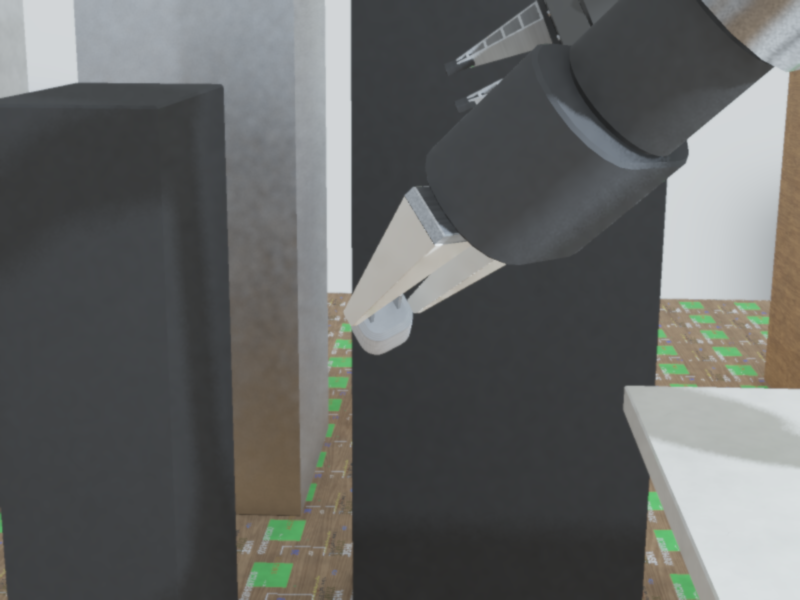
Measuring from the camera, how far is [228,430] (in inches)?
81.17

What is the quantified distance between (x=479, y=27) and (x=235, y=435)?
1.273 meters

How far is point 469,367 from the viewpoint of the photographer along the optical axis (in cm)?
218.1

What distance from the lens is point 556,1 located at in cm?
97.2

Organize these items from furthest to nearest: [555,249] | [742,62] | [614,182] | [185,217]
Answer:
[185,217], [555,249], [614,182], [742,62]

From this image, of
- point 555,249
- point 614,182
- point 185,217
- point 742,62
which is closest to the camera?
point 742,62

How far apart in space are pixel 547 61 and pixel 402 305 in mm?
134

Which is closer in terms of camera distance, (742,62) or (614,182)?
(742,62)

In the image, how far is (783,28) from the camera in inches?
14.57

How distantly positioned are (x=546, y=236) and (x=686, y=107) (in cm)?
6.6

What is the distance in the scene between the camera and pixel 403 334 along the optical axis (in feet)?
1.668

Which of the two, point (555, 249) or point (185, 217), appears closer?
point (555, 249)

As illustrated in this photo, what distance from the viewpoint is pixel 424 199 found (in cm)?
42.7

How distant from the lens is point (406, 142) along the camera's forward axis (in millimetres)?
2089

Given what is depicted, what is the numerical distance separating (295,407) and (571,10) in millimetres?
2002

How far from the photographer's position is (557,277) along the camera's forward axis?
83.98 inches

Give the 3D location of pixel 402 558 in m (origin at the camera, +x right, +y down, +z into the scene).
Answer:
(0.005, 0.489, 2.277)

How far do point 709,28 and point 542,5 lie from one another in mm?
652

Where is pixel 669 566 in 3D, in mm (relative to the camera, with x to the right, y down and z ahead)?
(601, 594, 2683)

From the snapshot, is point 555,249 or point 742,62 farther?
point 555,249

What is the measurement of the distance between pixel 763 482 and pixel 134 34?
6.590ft

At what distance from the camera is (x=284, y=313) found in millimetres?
2807

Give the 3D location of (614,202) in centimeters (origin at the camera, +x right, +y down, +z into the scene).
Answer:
(7.7, -3.5, 43.3)
